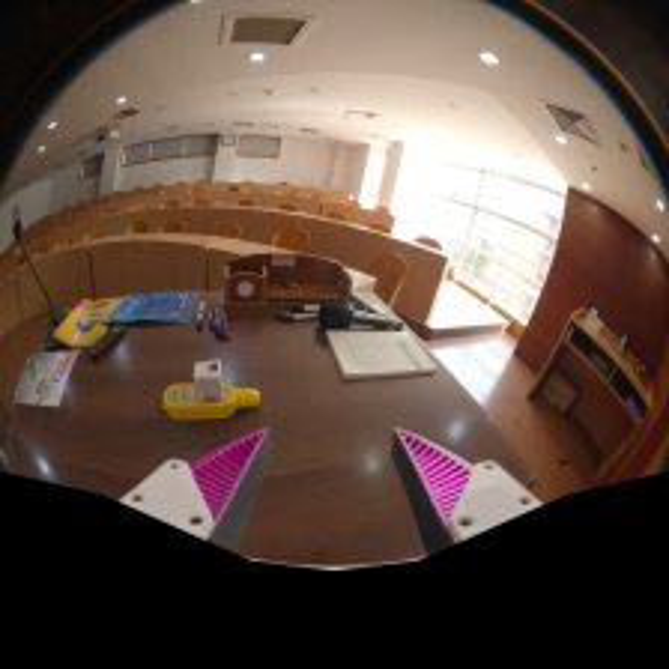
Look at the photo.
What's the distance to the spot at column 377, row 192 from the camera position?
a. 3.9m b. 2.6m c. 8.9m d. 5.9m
d
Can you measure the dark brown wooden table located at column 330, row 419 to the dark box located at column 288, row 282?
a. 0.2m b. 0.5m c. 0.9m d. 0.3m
b
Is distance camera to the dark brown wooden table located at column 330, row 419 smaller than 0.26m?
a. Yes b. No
b
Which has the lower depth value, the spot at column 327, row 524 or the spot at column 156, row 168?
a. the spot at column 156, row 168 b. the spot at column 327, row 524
b
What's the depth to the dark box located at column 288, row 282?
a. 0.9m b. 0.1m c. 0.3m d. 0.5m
a
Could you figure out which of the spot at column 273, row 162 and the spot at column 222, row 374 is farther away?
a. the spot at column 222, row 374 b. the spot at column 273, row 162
b
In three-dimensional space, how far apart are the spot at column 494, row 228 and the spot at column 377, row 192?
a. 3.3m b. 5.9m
a
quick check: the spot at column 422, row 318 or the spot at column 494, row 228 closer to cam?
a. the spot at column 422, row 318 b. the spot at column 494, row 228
a
